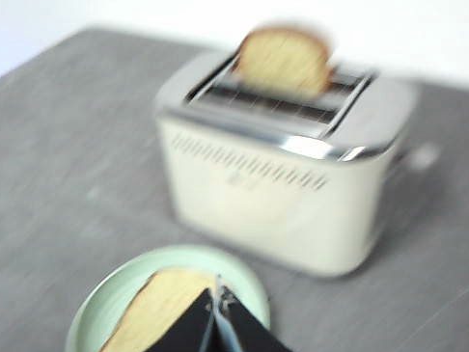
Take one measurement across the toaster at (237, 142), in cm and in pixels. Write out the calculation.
True size ≈ 23.6 cm
Edge pixels: (155, 119), (384, 184)
Apparent size = √((384 − 155)² + (184 − 119)²) = 238 px
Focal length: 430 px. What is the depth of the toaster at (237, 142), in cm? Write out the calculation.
Distance from the camera = focal length × true size / apparent size = 430 × 23.6 / 238 = 42.6 cm
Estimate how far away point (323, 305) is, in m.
0.469
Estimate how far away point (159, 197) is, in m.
0.617
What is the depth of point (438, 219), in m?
0.540
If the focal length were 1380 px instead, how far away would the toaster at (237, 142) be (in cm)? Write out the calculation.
Distance from the camera = focal length × true size / apparent size = 1380 × 23.6 / 238 = 136.8 cm
